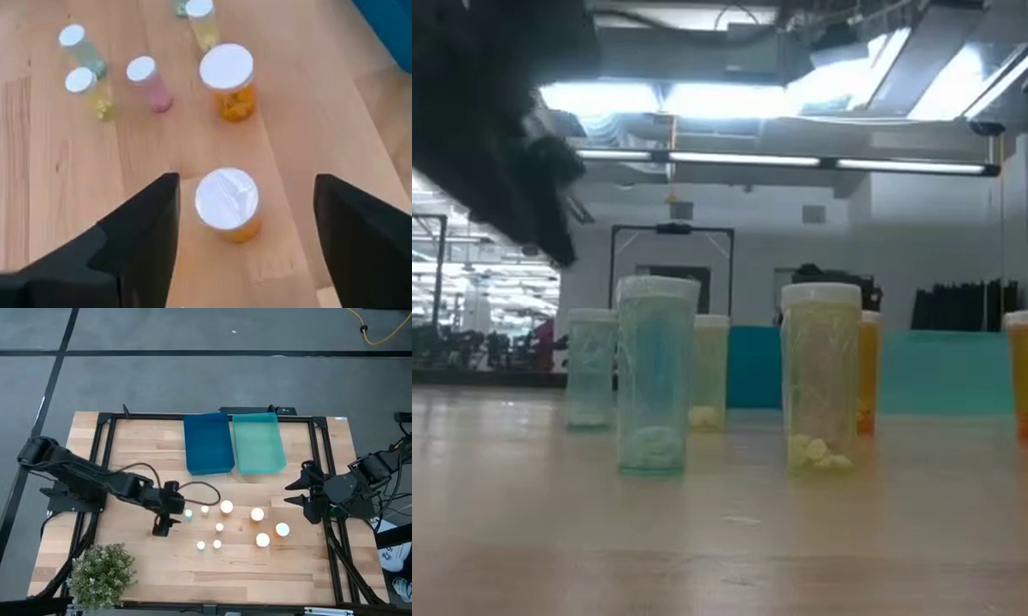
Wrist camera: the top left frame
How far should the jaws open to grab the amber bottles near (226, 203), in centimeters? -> I'd put it at 4.5 cm.
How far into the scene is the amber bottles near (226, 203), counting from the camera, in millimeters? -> Roughly 283 mm from the viewpoint.
